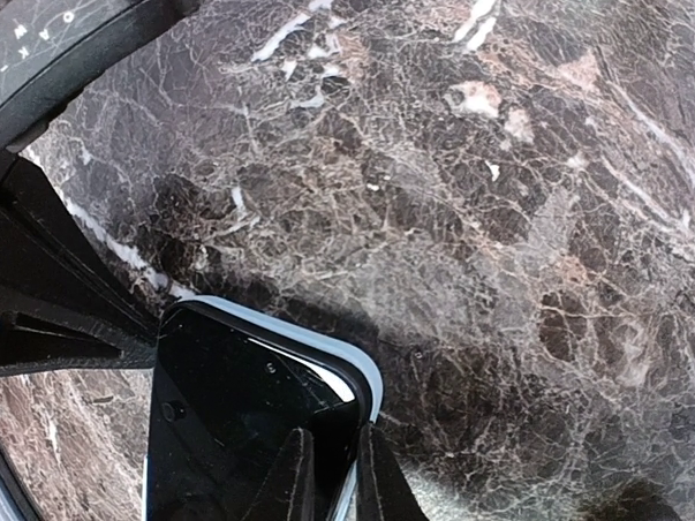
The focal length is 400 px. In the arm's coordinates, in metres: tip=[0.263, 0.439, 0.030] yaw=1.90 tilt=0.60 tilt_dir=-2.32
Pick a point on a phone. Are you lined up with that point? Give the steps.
Phone: pixel (244, 377)
Going straight down, the gripper lands at: (334, 445)
Offset right in the picture: about -0.026 m
Offset up in the picture: about 0.015 m
Picture right, in the arm's axes = (cos(yaw), sin(yaw)) = (cos(1.90), sin(1.90)) = (-0.323, 0.946)
Picture up, in the arm's axes = (-sin(yaw), cos(yaw)) = (-0.946, -0.323)
Move = offset right * picture right + offset up * picture up = -0.026 * (-0.323, 0.946) + 0.015 * (-0.946, -0.323) = (-0.006, -0.029) m
Target = tip + move = (0.263, 0.439) + (-0.006, -0.029) = (0.257, 0.410) m
Distance to move = sqrt((-0.006)^2 + (-0.029)^2) = 0.030 m
Lined up (within 0.02 m)? 0.030 >= 0.02, so no
